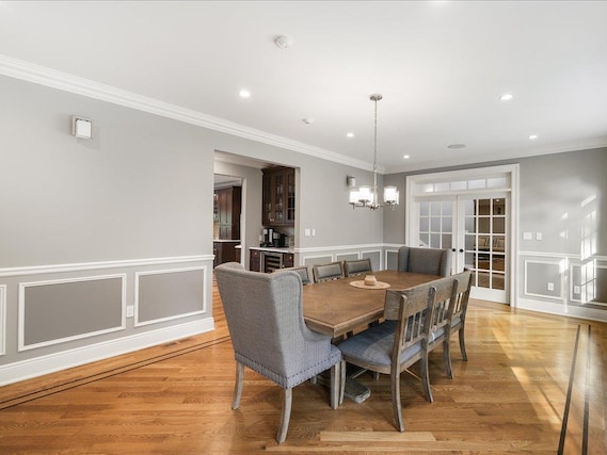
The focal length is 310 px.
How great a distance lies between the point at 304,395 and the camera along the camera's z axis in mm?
2296

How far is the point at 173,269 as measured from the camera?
337 cm

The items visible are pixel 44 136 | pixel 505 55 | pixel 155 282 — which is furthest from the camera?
pixel 155 282

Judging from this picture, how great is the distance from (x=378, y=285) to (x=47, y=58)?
3.16 metres

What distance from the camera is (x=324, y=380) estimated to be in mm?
2489

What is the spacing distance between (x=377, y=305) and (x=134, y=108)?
2.89 metres

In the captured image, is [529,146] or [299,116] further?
[529,146]

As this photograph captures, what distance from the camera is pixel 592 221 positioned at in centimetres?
404

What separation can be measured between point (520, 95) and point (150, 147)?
3.58 meters

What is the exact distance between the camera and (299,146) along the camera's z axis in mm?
4575

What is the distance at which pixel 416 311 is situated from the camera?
1929mm

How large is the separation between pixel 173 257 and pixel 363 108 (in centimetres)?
254

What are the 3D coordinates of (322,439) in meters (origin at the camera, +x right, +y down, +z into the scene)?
(0.12, 1.24, 1.82)

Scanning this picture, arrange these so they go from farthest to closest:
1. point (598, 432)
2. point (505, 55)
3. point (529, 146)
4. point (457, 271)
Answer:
point (457, 271), point (529, 146), point (505, 55), point (598, 432)

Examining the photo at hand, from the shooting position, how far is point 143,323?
10.4ft

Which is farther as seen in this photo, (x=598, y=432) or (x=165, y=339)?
(x=165, y=339)

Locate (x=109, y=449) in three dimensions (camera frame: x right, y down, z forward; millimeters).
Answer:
(-1074, 1232, 1769)

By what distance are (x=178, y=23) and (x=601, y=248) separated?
5.37 metres

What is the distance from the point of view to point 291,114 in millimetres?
3425

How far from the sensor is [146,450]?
1754 mm

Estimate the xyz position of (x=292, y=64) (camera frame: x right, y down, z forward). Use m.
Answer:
(-0.08, -1.25, 2.39)

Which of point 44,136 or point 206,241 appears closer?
point 44,136

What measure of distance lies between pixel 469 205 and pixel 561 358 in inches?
114
